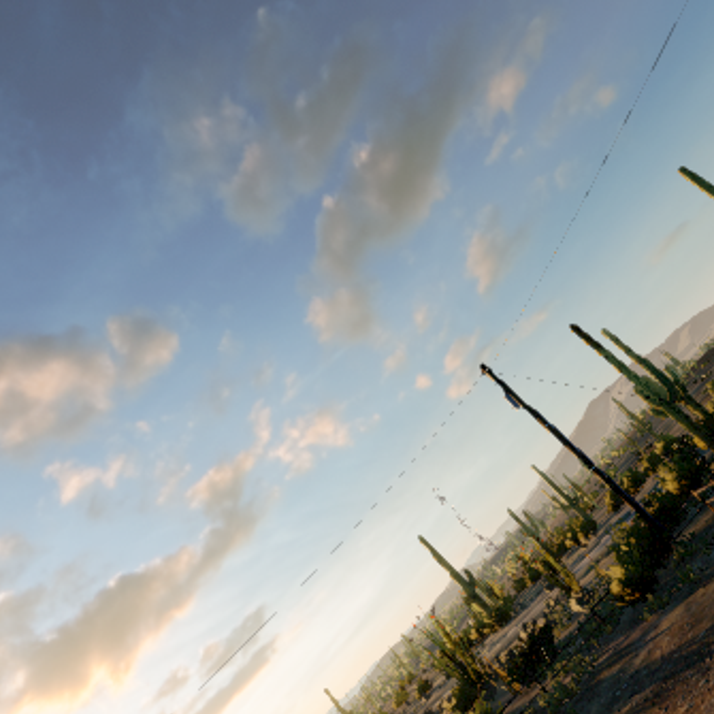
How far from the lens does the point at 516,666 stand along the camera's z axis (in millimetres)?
24944

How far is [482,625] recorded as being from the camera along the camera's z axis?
236 feet

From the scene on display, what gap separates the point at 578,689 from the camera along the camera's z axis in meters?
18.0

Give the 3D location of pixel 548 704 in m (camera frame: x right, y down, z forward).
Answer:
(5.65, 9.96, 19.90)

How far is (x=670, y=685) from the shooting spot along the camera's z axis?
1257 cm

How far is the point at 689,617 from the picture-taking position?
15.0 metres

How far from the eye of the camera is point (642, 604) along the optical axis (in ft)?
66.2

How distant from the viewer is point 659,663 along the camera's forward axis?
14198 mm

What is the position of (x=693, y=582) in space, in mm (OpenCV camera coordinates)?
(8555, 5634, 16917)

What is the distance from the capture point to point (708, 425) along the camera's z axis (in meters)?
37.2

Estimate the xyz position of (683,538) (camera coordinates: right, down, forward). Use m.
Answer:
(11.35, 6.18, 23.12)

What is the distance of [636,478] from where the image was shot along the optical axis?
2345 inches
